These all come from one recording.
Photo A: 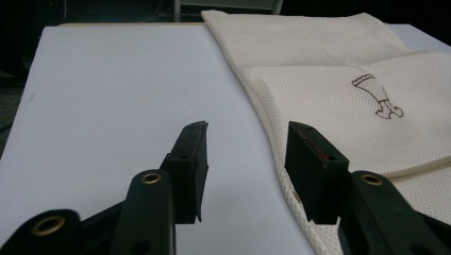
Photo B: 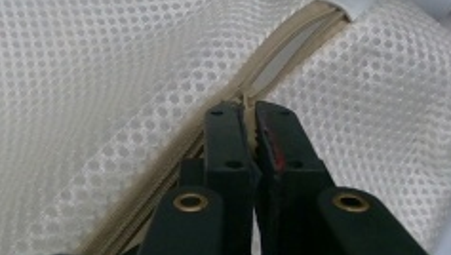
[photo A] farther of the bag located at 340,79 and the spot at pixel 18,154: the bag located at 340,79
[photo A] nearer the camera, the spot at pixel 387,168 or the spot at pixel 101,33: the spot at pixel 387,168
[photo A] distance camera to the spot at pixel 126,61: 30 cm
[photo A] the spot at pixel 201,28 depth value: 41 cm
